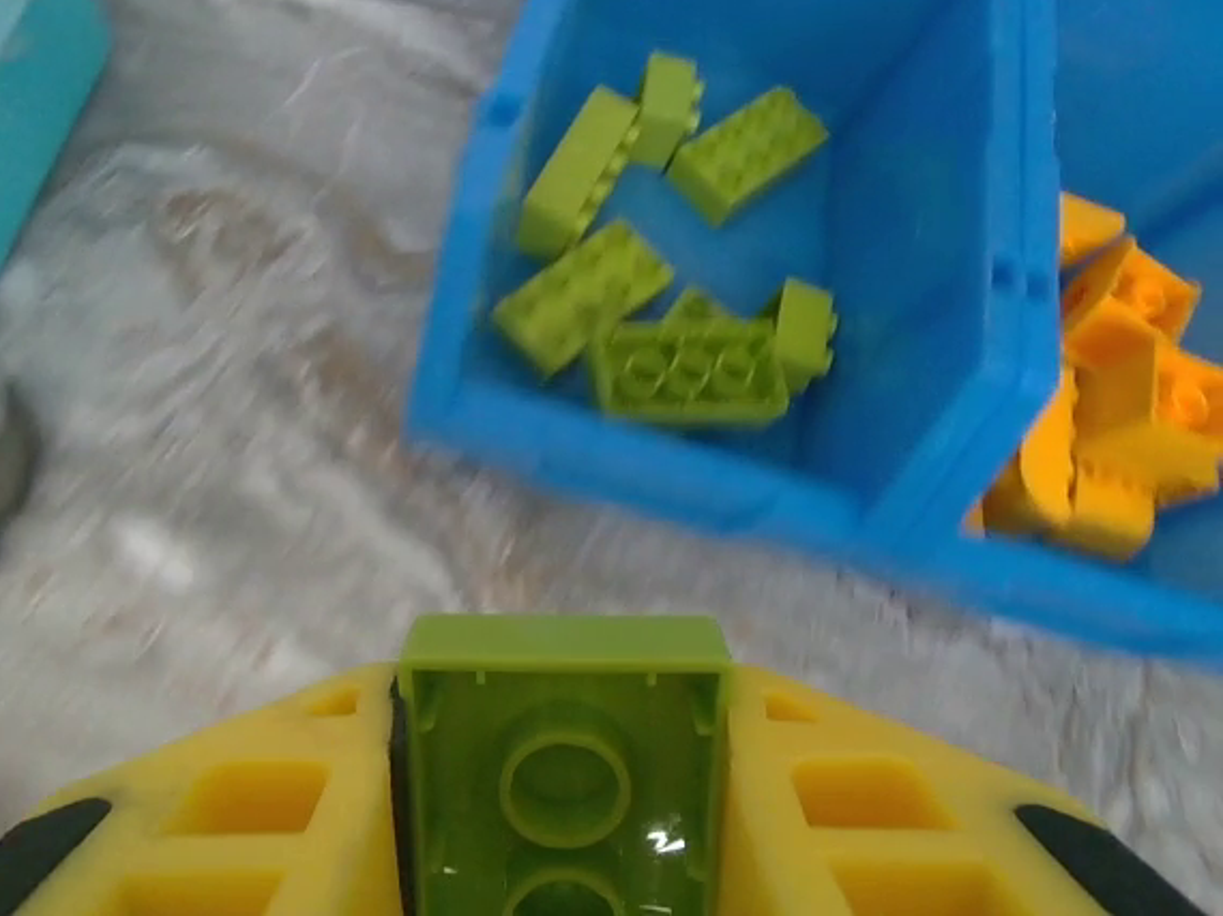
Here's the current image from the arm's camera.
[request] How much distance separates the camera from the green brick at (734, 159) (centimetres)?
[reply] about 34.3 cm
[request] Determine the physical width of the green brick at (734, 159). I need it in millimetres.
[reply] about 32 mm
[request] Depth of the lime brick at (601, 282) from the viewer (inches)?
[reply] about 12.1 in
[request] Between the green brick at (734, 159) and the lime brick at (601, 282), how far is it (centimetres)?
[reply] about 8.7 cm
